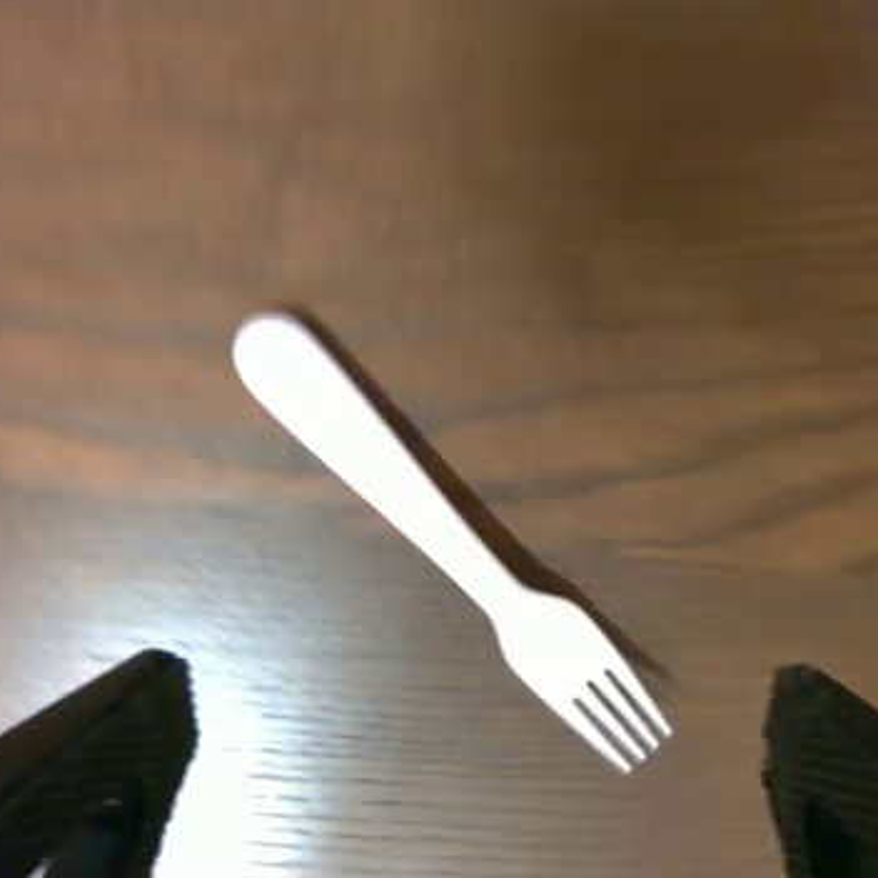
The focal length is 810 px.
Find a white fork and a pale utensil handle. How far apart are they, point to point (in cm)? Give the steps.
White fork: pixel (562, 654), depth ≈ 23.2 cm
Pale utensil handle: pixel (295, 377), depth ≈ 22.5 cm
Gap across the image ≈ 10.9 cm
Depth gap = 23.2 - 22.5 = 0.7 cm
Distance = √(gap across the image² + depth gap²) = √(10.9² + 0.7²) = 10.9 cm
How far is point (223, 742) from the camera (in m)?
0.234
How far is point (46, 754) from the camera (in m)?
0.071
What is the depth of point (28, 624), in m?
0.231
